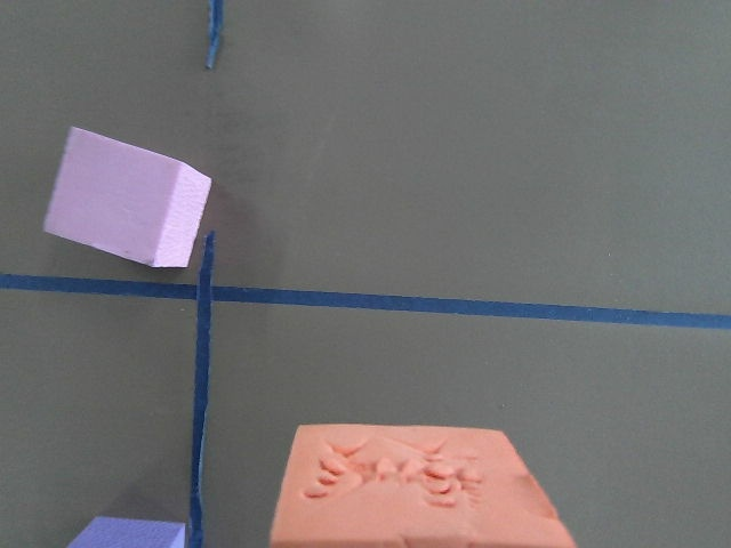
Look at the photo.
Judging by the image, how wide do you think the pink block located at column 126, row 200 is? Tell me briefly.
Looks like 5.9 centimeters.
